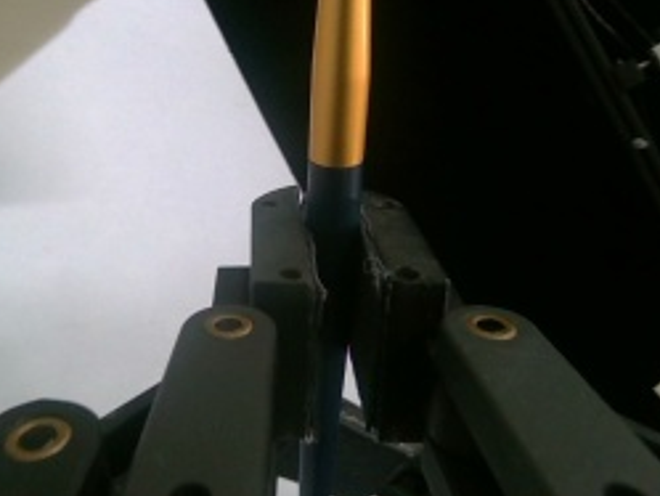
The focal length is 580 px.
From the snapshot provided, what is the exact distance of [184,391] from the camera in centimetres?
6.0

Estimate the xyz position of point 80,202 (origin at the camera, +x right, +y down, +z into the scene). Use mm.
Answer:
(-113, -20, 249)

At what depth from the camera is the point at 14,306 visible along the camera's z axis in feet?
0.643

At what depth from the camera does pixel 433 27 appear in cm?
95.0

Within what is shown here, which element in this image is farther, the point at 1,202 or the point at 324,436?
the point at 1,202

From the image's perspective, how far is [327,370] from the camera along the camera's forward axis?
97mm

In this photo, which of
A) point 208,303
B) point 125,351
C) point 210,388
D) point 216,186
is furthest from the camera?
point 216,186

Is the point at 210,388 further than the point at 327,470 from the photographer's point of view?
No

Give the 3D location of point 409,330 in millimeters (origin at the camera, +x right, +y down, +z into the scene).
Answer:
(11, 11, 81)

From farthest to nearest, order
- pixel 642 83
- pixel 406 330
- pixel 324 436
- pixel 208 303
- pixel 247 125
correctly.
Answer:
pixel 642 83, pixel 247 125, pixel 208 303, pixel 324 436, pixel 406 330

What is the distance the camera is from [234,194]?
15.16 inches

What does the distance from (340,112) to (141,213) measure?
8.72 inches

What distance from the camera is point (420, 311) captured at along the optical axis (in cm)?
8.0

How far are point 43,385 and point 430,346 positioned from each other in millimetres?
165

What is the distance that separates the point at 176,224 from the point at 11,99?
105mm

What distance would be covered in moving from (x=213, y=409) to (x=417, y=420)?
0.038 metres

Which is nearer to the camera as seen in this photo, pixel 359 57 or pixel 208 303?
pixel 359 57

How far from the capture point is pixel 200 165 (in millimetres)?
360

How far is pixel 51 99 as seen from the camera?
10.19 inches

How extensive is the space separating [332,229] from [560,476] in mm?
49

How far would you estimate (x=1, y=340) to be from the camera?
0.185 meters

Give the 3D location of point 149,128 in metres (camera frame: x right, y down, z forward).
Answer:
(-0.106, -0.070, 0.326)

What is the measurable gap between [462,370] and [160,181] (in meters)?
0.272
